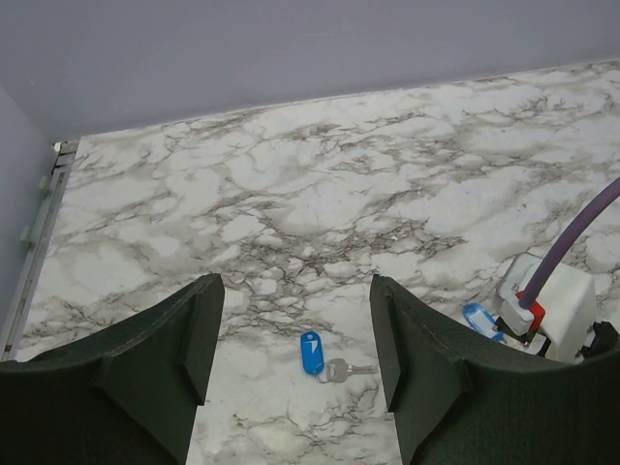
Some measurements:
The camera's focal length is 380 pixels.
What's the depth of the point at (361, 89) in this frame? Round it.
0.68 metres or so.
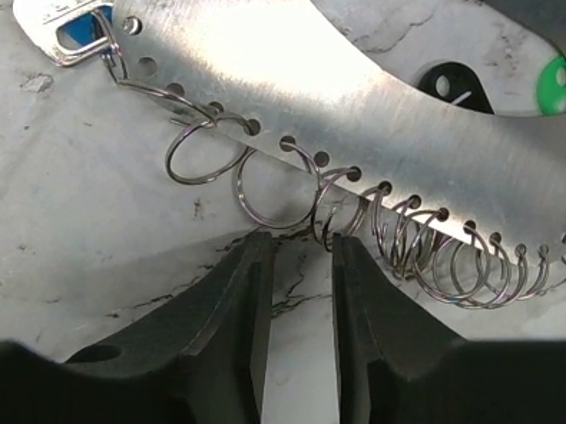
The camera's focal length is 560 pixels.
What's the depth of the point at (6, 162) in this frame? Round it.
0.14 metres or so.
